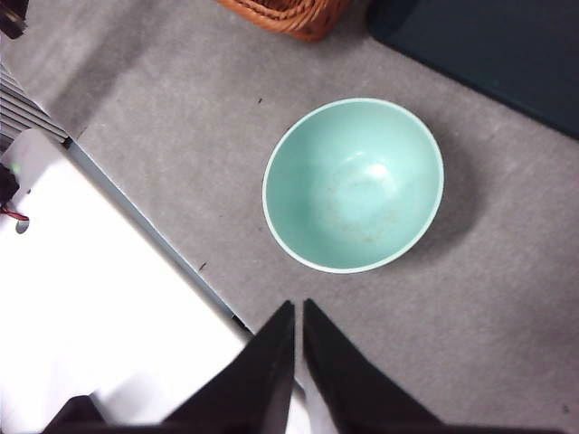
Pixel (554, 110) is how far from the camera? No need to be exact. From the look of it, pixel (554, 110) is 28 cm from the camera.
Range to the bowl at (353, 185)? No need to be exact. The image puts the bowl at (353, 185) at a depth of 32 cm.
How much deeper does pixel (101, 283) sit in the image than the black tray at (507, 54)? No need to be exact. Compared with the black tray at (507, 54), pixel (101, 283) is farther from the lens by 8 cm.
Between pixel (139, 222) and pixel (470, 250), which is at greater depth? Of the pair pixel (139, 222) and pixel (470, 250), the one farther out is pixel (139, 222).
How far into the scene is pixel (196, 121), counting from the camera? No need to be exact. From the lens, pixel (196, 121) is about 39 cm away.
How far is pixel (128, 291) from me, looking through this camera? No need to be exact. Seen from the camera, pixel (128, 291) lies at a depth of 37 cm.
